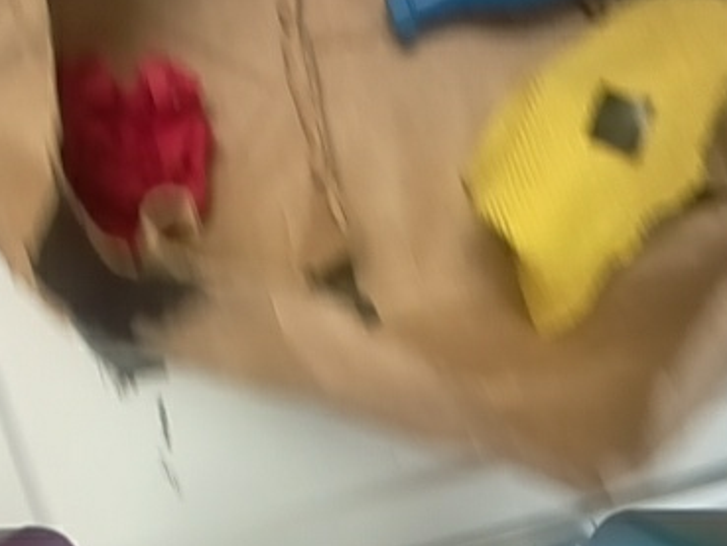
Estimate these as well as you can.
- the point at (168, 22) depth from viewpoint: 238 mm
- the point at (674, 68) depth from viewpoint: 197 mm
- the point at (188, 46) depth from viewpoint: 238 mm
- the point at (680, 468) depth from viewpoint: 236 mm
